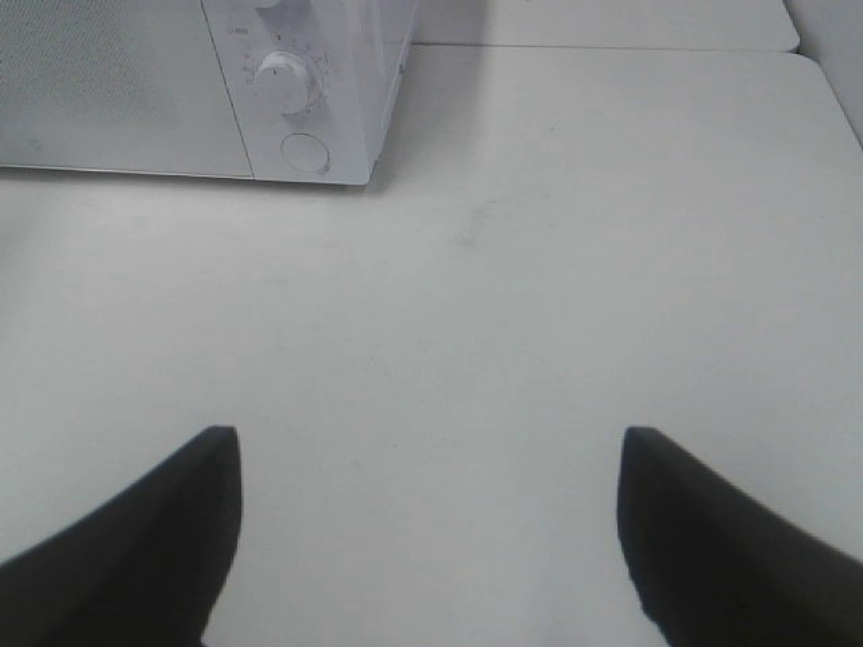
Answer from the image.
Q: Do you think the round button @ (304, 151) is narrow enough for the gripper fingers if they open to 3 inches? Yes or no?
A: yes
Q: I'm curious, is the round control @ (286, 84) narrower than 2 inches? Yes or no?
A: yes
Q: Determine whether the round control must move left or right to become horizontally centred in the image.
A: right
